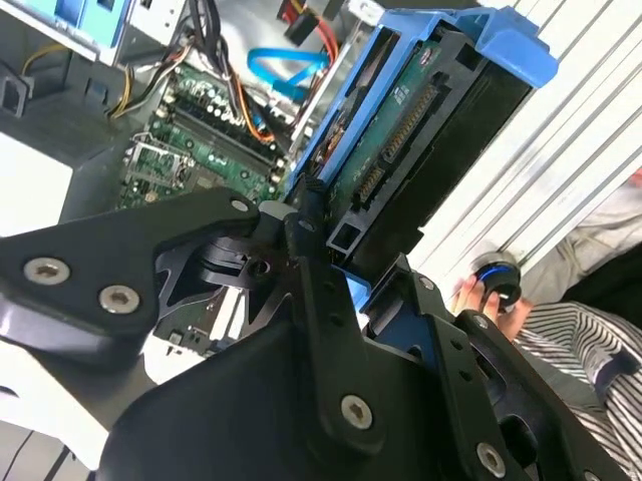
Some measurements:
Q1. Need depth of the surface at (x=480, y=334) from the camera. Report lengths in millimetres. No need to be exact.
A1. about 113 mm

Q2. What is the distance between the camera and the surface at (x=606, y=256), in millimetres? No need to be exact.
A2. about 765 mm

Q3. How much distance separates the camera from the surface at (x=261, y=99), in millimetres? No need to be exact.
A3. about 415 mm

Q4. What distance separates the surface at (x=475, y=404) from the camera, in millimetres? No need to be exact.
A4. about 78 mm

